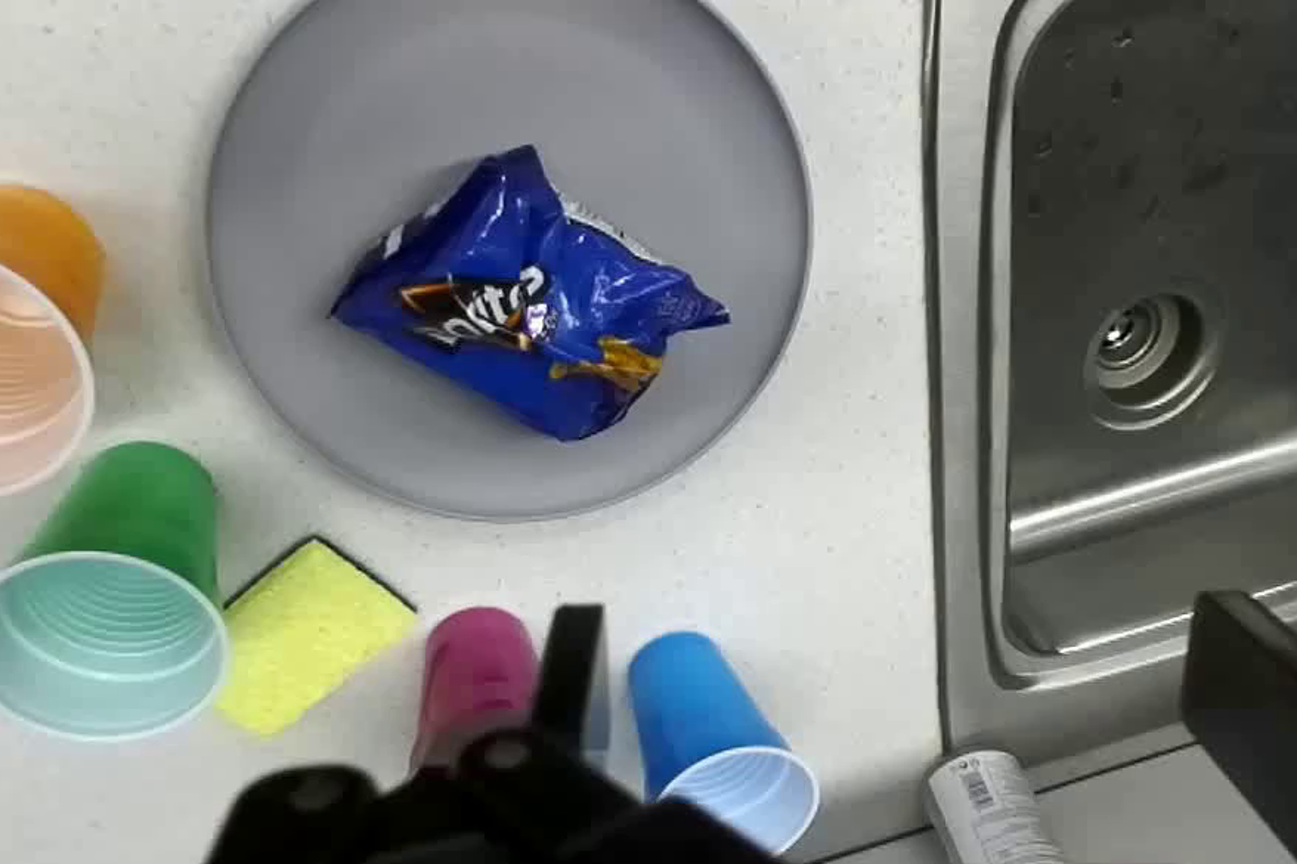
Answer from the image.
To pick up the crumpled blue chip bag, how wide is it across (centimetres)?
roughly 12.3 cm
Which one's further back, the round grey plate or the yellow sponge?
the yellow sponge
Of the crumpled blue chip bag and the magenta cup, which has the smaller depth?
the crumpled blue chip bag
